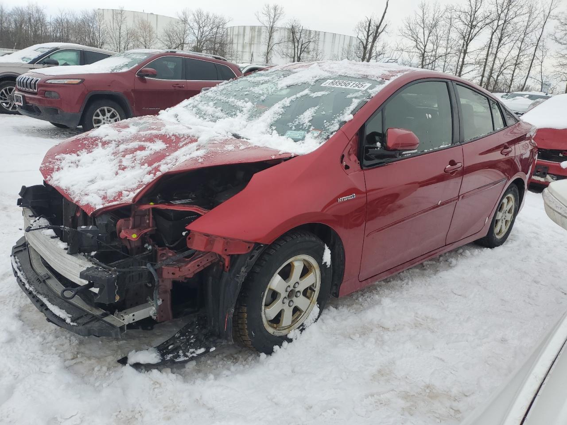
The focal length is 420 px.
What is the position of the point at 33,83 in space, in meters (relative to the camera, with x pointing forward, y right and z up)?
(7.26, -4.31, 2.23)

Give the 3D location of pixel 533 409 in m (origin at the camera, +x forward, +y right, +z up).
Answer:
(1.11, 0.66, -0.52)

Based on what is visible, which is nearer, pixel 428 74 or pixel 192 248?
pixel 192 248

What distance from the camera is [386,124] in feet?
9.36

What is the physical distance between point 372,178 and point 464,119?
1.34 m

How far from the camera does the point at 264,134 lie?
9.18 ft

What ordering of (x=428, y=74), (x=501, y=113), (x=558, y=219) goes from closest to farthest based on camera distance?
(x=558, y=219) → (x=428, y=74) → (x=501, y=113)

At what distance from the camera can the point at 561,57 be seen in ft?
88.4

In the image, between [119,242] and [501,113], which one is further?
[501,113]

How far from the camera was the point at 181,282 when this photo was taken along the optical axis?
2.37m

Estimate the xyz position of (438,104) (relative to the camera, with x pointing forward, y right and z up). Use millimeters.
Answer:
(3330, 1228, 853)

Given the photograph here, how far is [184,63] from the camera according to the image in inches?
327

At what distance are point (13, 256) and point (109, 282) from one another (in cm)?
119

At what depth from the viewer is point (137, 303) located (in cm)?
220

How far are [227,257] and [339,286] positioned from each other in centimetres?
93

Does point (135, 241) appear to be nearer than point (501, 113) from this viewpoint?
Yes

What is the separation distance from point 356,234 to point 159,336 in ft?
4.53

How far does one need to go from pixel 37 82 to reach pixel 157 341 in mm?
6463

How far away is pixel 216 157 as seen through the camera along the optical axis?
2.30m

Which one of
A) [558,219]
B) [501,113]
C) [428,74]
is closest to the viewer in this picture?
[558,219]

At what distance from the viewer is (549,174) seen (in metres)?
7.05

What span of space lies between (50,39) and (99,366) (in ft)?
168

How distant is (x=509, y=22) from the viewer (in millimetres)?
26891
